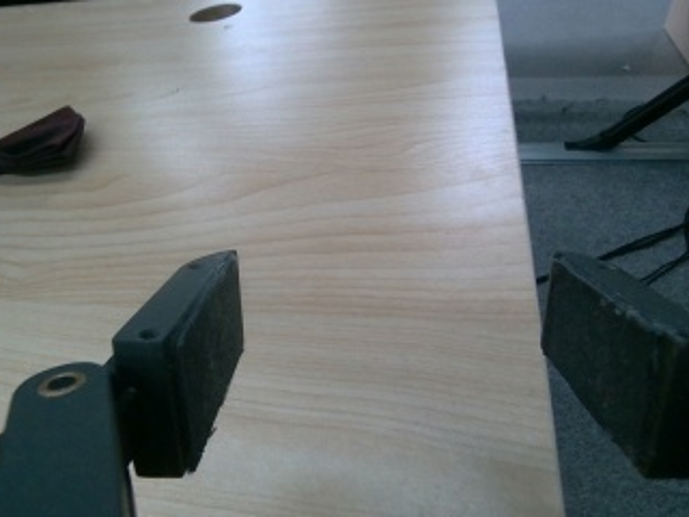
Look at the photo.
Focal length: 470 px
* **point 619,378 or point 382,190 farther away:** Point 382,190.
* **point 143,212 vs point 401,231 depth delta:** 36 millimetres.
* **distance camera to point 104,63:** 379 millimetres.
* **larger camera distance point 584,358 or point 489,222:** Point 489,222.
